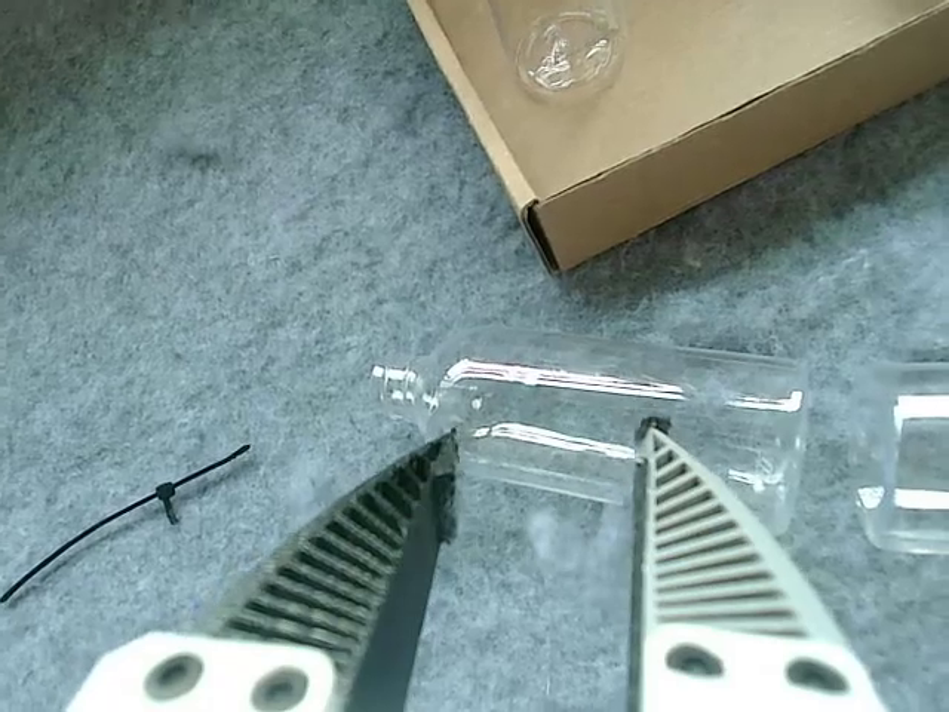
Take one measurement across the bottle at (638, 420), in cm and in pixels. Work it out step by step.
Actual size ≈ 12.7 cm
Endpoints: (373, 374), (803, 449)
Apparent size = √((803 - 373)² + (449 - 374)²) = 436 px
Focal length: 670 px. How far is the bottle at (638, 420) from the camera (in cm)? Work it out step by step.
Depth = focal length × actual size / apparent size = 670 × 12.7 / 436 = 19.5 cm
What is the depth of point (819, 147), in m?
0.197
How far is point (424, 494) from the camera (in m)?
0.119
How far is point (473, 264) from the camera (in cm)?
22.1
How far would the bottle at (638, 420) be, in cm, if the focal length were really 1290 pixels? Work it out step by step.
Depth = focal length × actual size / apparent size = 1290 × 12.7 / 436 = 37.6 cm
